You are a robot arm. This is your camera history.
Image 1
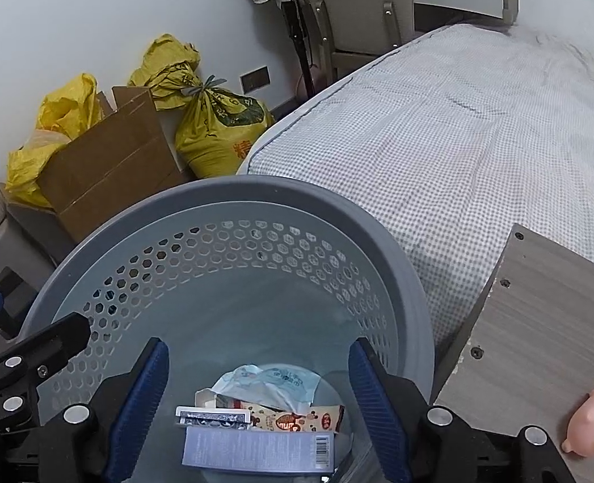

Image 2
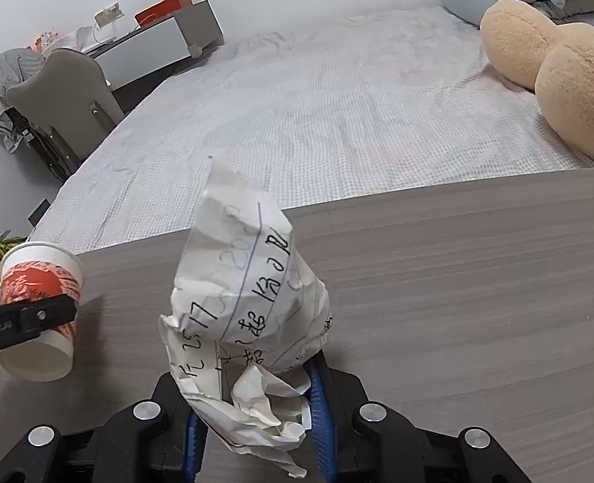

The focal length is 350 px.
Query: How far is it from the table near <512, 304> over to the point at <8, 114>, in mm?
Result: 1712 millimeters
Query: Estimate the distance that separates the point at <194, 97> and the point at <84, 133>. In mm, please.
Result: 588 millimeters
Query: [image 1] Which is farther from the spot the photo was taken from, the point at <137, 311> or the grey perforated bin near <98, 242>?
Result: the point at <137, 311>
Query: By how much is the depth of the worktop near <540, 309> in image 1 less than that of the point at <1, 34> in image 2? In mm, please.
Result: 1032 millimeters
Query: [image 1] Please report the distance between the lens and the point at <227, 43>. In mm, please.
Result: 1291 millimeters
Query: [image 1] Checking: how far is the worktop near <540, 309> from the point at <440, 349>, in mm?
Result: 213 millimeters
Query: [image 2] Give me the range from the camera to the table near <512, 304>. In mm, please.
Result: 159 millimeters
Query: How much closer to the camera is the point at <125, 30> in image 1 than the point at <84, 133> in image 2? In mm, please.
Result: 223 millimeters
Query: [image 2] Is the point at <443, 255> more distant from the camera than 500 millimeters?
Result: no
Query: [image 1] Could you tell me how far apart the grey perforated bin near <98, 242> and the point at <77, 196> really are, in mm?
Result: 682 millimeters
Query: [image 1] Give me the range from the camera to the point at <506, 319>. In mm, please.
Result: 184 millimeters
